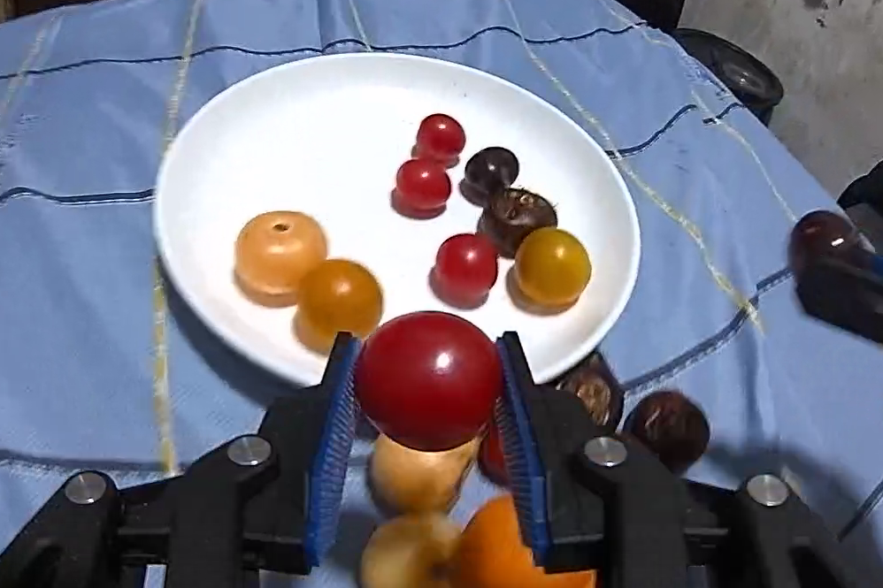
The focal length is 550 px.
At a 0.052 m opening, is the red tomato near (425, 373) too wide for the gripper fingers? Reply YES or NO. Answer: NO
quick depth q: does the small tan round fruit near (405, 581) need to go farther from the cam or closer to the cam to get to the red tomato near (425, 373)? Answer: closer
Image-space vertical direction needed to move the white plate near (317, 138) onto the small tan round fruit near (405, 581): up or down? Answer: down
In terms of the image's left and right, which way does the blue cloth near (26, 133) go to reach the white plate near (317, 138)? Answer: right
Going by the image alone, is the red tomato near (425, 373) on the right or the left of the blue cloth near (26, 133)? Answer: right
